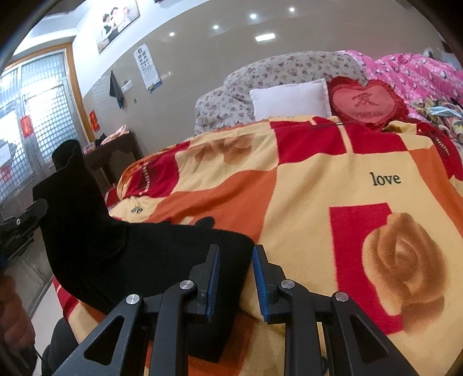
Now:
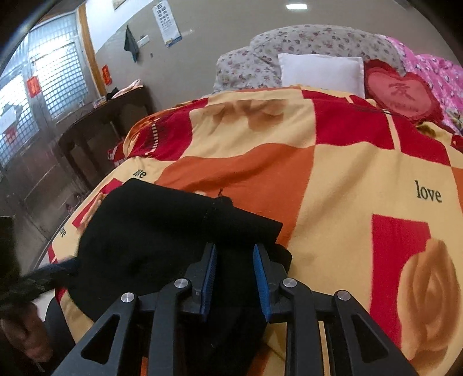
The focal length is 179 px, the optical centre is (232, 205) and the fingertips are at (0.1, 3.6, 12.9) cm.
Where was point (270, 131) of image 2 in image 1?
[242, 162]
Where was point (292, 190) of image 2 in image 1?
[260, 203]
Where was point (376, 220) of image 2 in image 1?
[333, 211]
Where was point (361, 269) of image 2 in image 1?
[323, 249]
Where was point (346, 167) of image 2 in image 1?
[304, 176]
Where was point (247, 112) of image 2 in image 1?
[222, 149]
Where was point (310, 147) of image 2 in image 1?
[274, 168]
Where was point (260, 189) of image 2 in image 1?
[235, 207]
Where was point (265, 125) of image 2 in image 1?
[238, 157]
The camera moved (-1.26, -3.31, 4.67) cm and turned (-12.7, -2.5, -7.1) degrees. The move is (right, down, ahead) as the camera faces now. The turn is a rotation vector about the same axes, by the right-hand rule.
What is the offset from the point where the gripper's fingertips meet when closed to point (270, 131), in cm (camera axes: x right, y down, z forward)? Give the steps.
In image 1: (242, 162)
Lens distortion: too large to triangulate
Estimated depth ≈ 25.4 cm
Right of the camera ≈ 5.8 cm
Down from the camera ≈ -11.4 cm
Offset = (right, down, depth) − fingertips = (5.8, -11.4, 25.4) − (0.1, 3.6, 12.9) = (5.7, -15.0, 12.5) cm
If I closed now, would that point be between the fingertips? no
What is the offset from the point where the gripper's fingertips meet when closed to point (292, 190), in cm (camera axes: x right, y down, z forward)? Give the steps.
In image 1: (260, 203)
Lens distortion: small
With the camera's turn undone = (260, 203) rotated by (12.7, 2.5, 7.1) degrees = (271, 167)
Disparity in y = 167 − 190 = -23 px
Pixels from centre = 167 − 205 = -38 px
Depth = (focal length × move down − pixels from centre × move ahead) ÷ disparity = (179 × (-3.31) − (-38) × 4.67) ÷ (-23) = (-592.49 − (-177.46)) ÷ (-23) = -415.03 ÷ (-23) = 18.0 cm
Right of the camera ≈ 6.3 cm
Down from the camera ≈ -1.6 cm
Offset = (right, down, depth) − fingertips = (6.3, -1.6, 18.0) − (0.1, 3.6, 12.9) = (6.2, -5.2, 5.1) cm
If I closed now, would that point be between the fingertips? no
